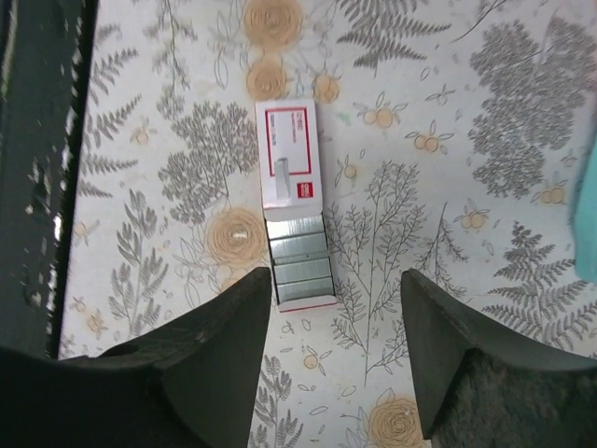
Seen from the camera, the point at (129, 332) lies at a depth of 280 mm.
From the viewpoint of this photo, the point at (357, 341) is 273 mm away.
The point at (175, 119) has a depth from the camera of 276 mm.
